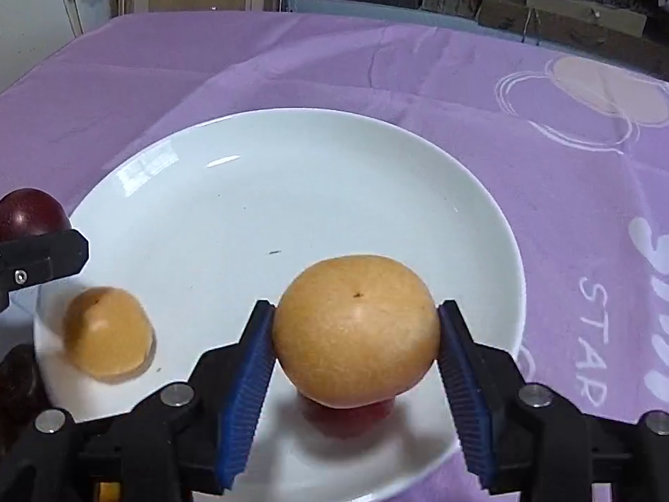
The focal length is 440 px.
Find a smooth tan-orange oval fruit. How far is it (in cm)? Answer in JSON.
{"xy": [355, 322], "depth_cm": 10.3}
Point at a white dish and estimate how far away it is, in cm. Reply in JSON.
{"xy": [209, 222], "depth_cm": 26.8}
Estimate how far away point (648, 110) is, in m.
0.398
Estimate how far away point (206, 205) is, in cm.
27.6
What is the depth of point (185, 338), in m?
0.208
